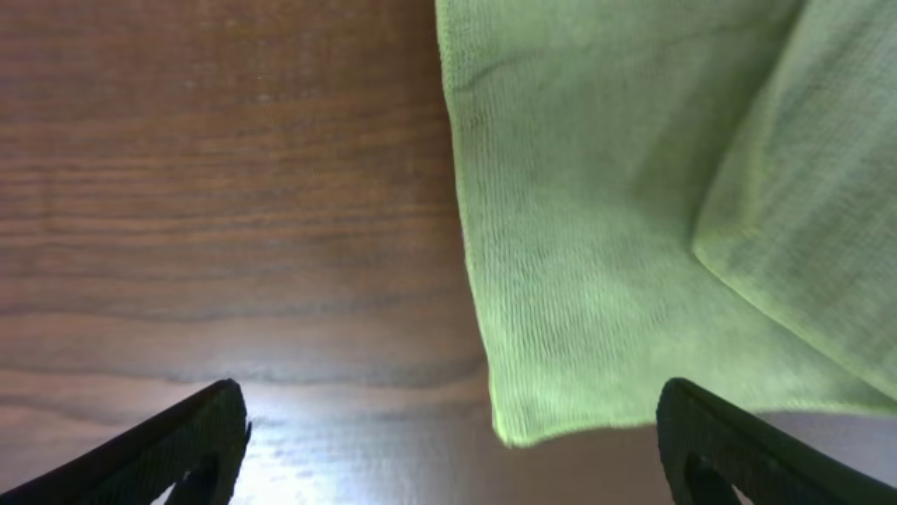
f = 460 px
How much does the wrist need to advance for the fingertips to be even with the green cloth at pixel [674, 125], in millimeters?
105mm

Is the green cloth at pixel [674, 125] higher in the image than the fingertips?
yes

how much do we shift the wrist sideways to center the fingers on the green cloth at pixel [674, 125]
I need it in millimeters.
right: 87mm

